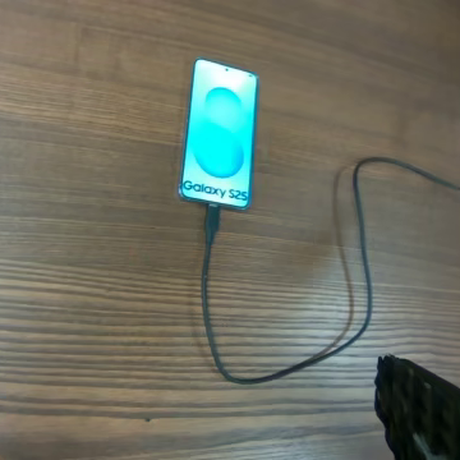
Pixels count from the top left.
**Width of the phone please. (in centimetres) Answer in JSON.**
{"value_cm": 6.7}

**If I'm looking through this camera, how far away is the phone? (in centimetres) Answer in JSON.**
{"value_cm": 40.0}

